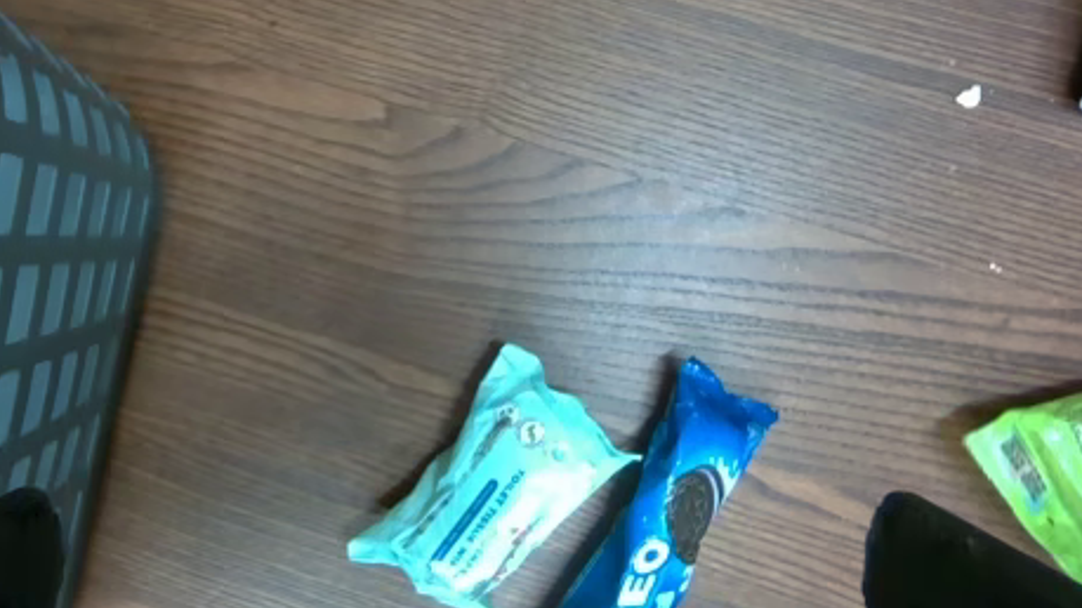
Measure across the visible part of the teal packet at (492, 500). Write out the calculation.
Real size ≈ 11.6 cm
Edges: (421, 592), (574, 397)
Size in pixels = sqrt((574 - 421)^2 + (592 - 397)^2) = 248 px
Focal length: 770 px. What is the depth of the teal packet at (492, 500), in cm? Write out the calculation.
Distance from the camera = focal length * real size / size in pixels = 770 * 11.6 / 248 = 36.0 cm
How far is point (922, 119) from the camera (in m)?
0.381
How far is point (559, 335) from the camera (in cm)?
38.9
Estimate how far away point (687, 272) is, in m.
0.387
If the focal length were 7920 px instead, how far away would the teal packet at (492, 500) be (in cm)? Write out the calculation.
Distance from the camera = focal length * real size / size in pixels = 7920 * 11.6 / 248 = 370.5 cm
